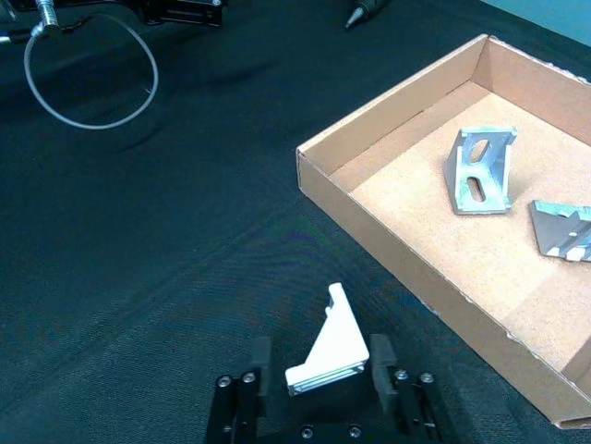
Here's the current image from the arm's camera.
**Does point (489, 276) appear closer to the camera than point (454, 84) in this picture? Answer yes or no.**
yes

**Could you estimate how far point (399, 141) is from the camera, in inches?**
approx. 11.2 inches

**distance from camera to point (274, 327), in inches?**
approx. 8.2 inches

